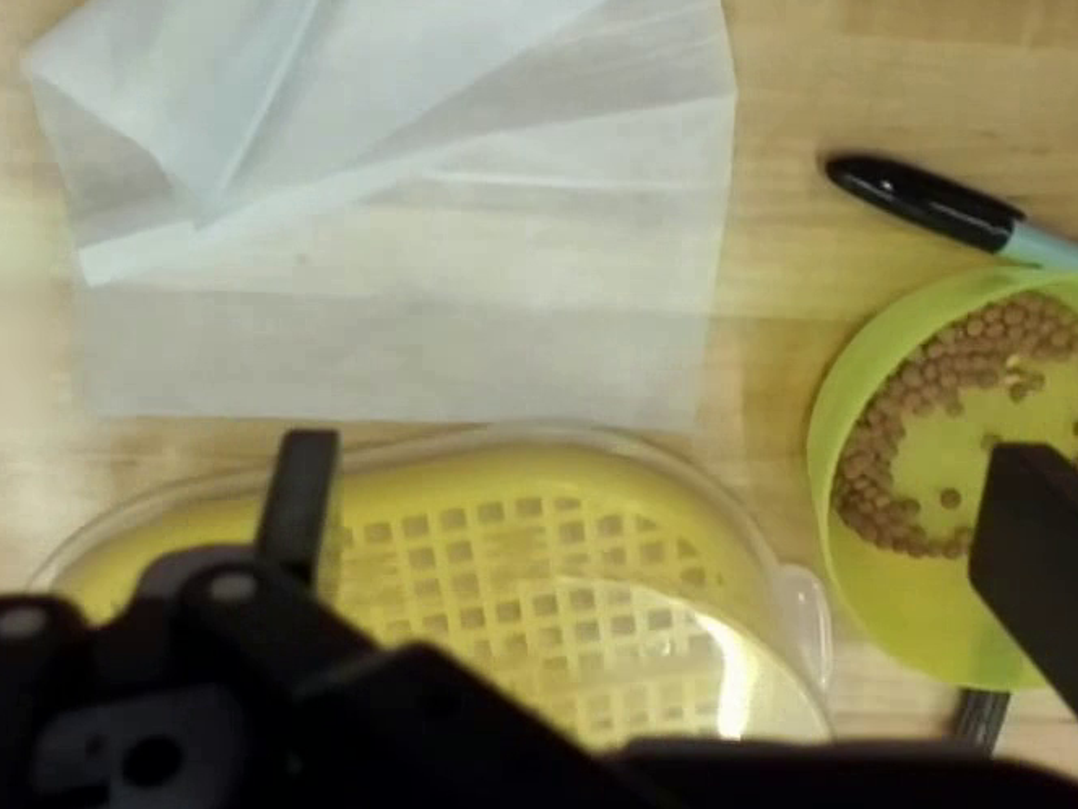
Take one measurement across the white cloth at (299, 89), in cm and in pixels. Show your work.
True size ≈ 18.7 cm
Opposite edges: (31, 81), (735, 103)
Apparent size = √((735 − 31)² + (103 − 81)²) = 704 px
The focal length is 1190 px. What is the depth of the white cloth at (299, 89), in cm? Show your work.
Depth = focal length × true size / apparent size = 1190 × 18.7 / 704 = 31.6 cm
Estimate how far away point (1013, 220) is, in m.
0.326
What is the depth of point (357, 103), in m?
0.315
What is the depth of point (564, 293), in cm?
33.7
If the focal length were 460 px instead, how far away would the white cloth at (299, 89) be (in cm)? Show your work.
Depth = focal length × true size / apparent size = 460 × 18.7 / 704 = 12.2 cm
